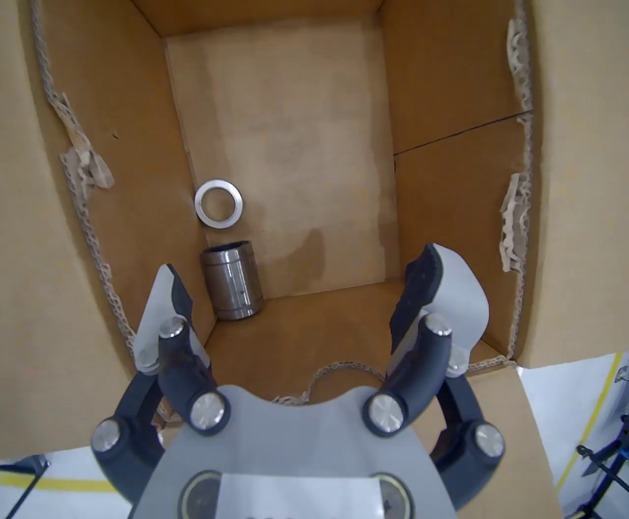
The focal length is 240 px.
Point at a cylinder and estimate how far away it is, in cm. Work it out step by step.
Pixel: (230, 269)
Edges: (207, 286), (258, 276)
Span in the image = sqrt((258 - 207)^2 + (286 - 276)^2) = 52 px
Actual span ≈ 4.9 cm
Distance from the camera = focal length * actual span / span in the image = 240 * 4.9 / 52 = 22.6 cm
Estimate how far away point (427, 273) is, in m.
0.09
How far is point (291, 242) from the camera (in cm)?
26.8
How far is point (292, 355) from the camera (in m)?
0.18
